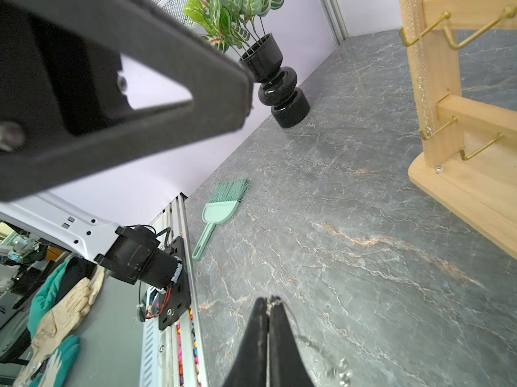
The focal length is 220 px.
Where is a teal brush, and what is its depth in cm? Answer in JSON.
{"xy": [219, 210], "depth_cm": 49.9}
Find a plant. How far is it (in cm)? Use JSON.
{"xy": [224, 16], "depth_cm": 39.9}
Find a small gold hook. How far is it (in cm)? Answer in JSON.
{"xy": [448, 15], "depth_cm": 14.8}
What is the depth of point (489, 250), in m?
0.199
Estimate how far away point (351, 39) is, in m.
0.650
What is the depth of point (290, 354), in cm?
6.3
